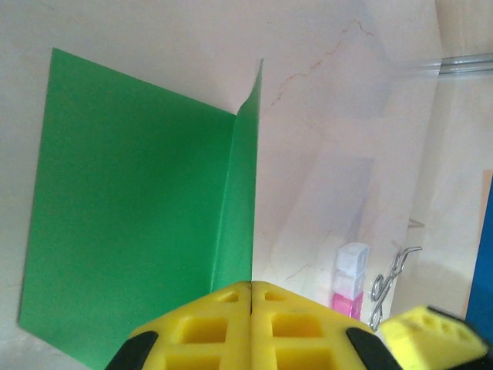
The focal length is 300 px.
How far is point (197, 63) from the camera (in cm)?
15.3
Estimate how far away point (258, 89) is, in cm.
18.3
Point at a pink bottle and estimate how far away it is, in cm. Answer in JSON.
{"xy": [348, 297], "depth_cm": 33.9}
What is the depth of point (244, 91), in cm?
18.3
